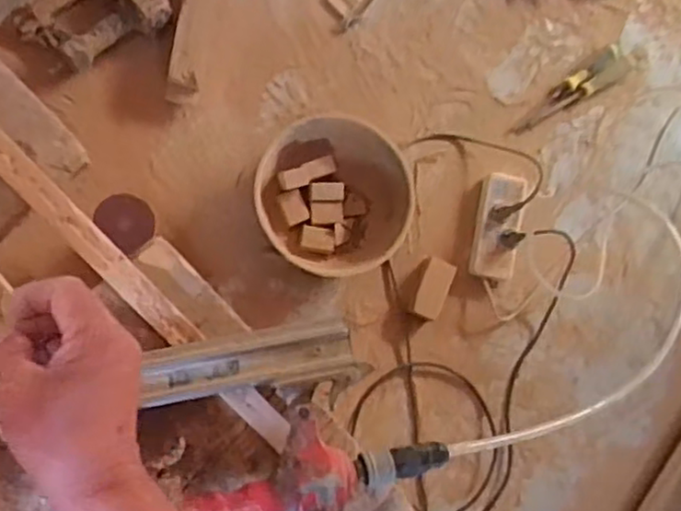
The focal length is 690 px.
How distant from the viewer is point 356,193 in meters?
1.250

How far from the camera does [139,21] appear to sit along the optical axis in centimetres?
115.6

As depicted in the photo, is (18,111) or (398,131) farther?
(398,131)

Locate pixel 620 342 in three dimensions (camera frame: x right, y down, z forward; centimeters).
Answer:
(50.8, 16.3, 134.5)

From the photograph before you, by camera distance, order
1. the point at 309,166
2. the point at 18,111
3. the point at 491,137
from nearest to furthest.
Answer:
the point at 18,111 → the point at 309,166 → the point at 491,137

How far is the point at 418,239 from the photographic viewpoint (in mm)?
1310

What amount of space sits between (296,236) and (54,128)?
0.742 meters

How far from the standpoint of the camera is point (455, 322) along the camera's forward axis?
1301 millimetres

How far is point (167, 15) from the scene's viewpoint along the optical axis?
1.167 meters

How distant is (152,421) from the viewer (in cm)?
48.4

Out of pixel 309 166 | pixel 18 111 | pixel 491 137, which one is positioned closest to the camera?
pixel 18 111

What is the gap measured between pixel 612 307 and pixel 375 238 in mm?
472

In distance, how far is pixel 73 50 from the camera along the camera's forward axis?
1127 millimetres

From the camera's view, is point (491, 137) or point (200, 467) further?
point (491, 137)

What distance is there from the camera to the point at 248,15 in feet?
4.117

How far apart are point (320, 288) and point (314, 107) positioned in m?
0.330

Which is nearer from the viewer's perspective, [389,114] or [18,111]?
[18,111]

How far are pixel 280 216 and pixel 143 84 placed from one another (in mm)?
331

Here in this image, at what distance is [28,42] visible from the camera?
1.134 m

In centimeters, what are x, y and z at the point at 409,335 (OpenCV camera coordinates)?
(12.3, 14.8, 128.2)

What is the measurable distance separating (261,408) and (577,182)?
3.289 feet

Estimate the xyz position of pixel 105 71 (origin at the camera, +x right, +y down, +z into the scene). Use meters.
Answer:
(-0.406, -0.317, 1.171)

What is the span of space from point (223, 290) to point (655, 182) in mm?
828
